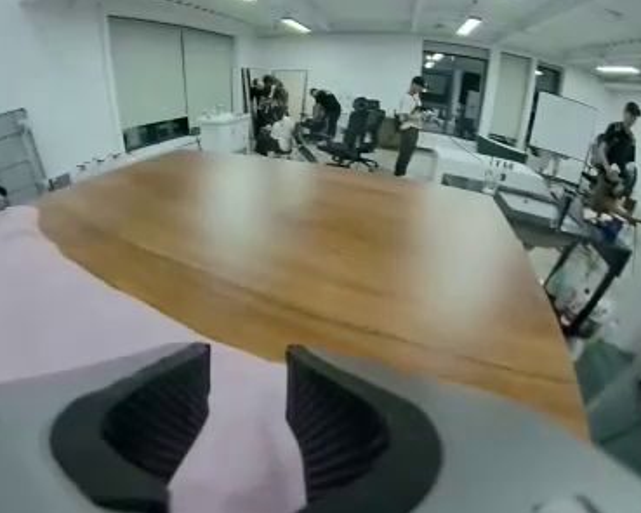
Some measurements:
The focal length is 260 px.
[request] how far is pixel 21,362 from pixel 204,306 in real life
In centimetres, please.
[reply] About 19.1 centimetres, straight-line.
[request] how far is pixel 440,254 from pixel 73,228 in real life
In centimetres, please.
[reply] About 59.1 centimetres, straight-line.
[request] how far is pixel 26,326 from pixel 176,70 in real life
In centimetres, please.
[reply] About 533.1 centimetres, straight-line.
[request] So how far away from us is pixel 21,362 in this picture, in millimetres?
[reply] Pixel 21,362 sits about 135 millimetres away.
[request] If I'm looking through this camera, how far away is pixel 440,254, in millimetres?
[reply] It's about 385 millimetres away.
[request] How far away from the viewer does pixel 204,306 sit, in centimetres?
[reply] Approximately 24.8 centimetres.
